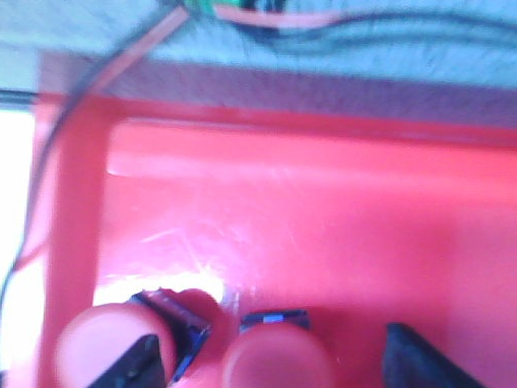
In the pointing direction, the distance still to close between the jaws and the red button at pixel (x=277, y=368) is 41 mm.
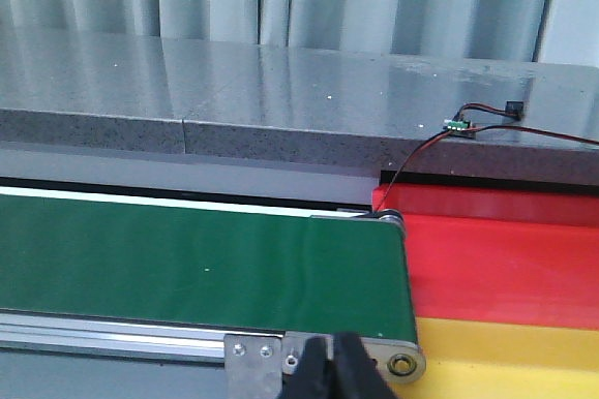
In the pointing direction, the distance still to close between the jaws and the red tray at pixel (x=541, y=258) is 375 mm.
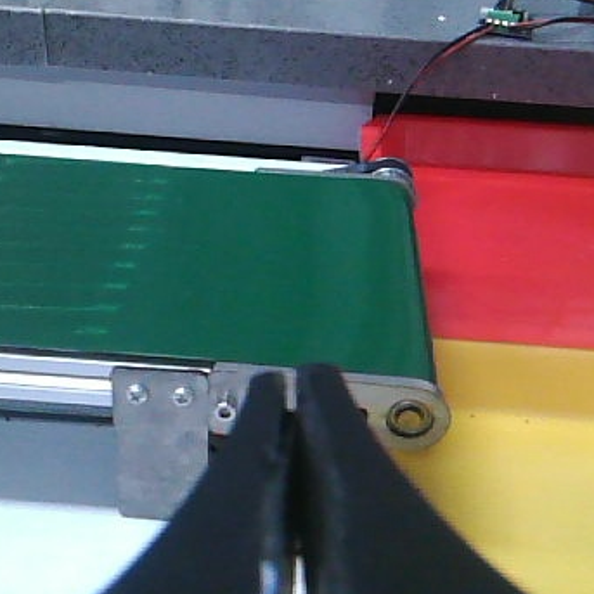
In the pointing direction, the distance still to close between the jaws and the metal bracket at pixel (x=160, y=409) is 151 mm.
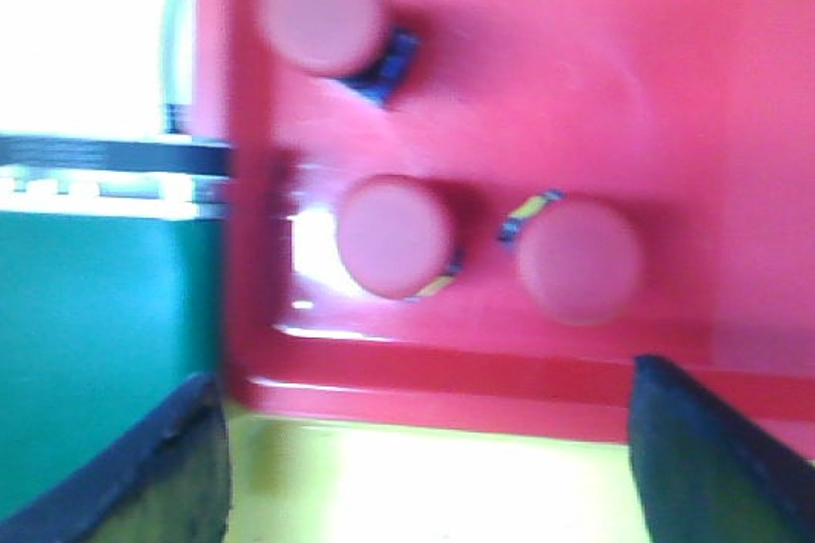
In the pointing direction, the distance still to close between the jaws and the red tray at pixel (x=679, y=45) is 202 mm.
